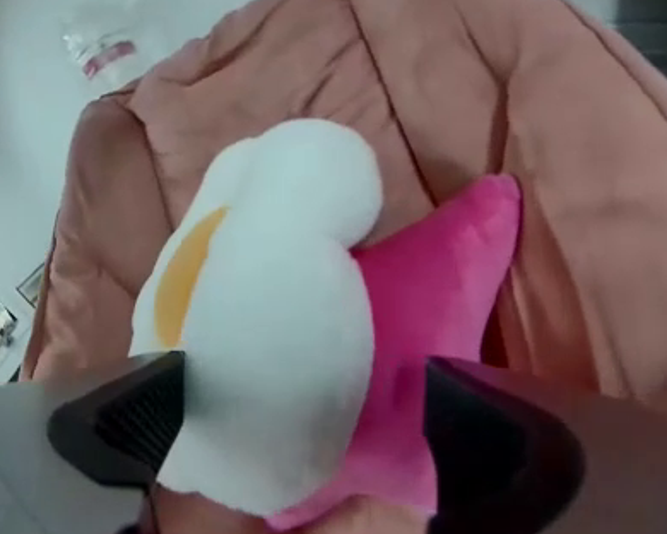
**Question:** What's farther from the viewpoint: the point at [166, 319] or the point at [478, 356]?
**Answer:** point at [166, 319]

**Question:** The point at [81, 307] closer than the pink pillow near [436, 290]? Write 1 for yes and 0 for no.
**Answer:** 0

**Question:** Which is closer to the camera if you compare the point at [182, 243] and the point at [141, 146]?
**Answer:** point at [182, 243]

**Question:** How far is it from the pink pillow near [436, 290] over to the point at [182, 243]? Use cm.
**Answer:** 21.2

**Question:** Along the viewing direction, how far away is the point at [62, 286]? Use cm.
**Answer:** 22.5

